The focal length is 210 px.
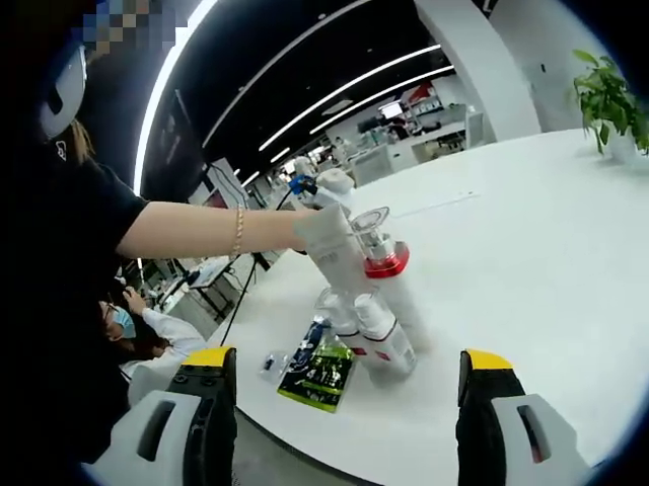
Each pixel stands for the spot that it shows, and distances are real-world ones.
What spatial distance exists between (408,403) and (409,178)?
0.874 metres

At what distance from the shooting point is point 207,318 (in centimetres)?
160.6

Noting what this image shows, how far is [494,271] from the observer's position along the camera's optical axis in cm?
24.5

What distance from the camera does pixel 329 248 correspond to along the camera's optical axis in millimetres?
204

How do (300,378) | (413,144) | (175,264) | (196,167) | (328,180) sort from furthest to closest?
1. (413,144)
2. (175,264)
3. (196,167)
4. (328,180)
5. (300,378)

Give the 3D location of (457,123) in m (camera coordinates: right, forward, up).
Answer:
(1.674, 2.232, 1.813)

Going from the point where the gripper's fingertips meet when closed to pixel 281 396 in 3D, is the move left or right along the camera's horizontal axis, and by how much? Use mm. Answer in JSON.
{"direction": "left", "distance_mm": 94}

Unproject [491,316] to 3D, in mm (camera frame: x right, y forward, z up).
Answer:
(182, 197, -76)

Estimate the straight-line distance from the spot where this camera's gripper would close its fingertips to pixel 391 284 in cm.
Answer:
6.7

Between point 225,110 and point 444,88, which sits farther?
point 444,88

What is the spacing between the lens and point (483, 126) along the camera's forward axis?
137.4 cm

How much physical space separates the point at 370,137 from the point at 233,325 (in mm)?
5294

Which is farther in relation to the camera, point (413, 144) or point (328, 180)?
point (413, 144)

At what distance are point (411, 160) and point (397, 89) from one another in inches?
150.64

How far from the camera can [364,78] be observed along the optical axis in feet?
12.116

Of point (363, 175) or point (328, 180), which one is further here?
point (363, 175)

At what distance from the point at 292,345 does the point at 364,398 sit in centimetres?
18.3

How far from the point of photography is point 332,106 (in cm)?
464.2

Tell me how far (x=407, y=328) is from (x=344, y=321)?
68 mm

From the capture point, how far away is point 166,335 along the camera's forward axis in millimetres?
433

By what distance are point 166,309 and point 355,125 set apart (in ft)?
18.395

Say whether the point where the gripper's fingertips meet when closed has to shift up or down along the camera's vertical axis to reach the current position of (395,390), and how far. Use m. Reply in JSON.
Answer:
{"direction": "down", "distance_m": 0.096}

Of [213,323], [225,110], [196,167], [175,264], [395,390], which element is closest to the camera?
[395,390]

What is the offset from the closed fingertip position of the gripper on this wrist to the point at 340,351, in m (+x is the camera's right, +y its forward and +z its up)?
(-0.008, 0.149, -0.084)

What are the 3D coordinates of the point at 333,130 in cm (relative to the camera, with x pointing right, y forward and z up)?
(-13.1, 514.4, 334.3)

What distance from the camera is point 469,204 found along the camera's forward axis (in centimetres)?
43.4

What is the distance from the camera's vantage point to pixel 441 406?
0.487 ft
